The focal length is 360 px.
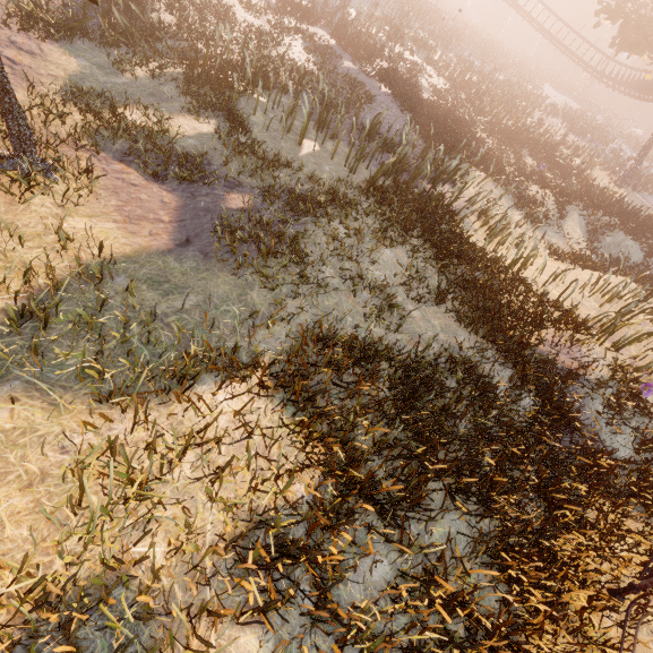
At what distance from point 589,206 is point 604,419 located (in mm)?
15175

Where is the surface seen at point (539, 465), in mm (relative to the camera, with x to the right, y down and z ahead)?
(3734, 2430, 6243)

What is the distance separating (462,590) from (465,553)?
707 millimetres

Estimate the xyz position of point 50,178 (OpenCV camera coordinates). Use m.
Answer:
(-4.38, -2.36, 5.89)

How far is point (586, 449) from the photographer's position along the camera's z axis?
7263 millimetres

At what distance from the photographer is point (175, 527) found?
10.1 feet

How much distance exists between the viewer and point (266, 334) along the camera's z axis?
16.5 feet

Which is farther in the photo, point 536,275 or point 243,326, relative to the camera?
point 536,275

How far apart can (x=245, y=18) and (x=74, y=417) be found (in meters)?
17.8

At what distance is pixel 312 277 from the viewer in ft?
21.0

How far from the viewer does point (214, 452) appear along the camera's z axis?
3.52 meters

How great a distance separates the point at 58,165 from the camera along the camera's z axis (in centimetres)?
575

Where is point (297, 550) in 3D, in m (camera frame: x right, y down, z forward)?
(-0.26, 2.04, 3.36)

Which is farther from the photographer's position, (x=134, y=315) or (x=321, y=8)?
(x=321, y=8)

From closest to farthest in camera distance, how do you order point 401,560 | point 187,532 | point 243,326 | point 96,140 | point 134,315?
point 187,532
point 401,560
point 134,315
point 243,326
point 96,140

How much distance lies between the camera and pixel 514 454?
6118mm

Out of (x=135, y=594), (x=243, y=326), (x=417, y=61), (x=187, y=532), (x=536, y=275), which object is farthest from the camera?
(x=417, y=61)

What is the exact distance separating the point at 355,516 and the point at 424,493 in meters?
0.93

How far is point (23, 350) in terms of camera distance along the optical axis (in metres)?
3.75

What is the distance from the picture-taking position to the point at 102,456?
3.27 metres

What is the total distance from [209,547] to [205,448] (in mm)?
907

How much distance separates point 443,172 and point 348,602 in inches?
516

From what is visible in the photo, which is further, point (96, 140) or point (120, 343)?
point (96, 140)
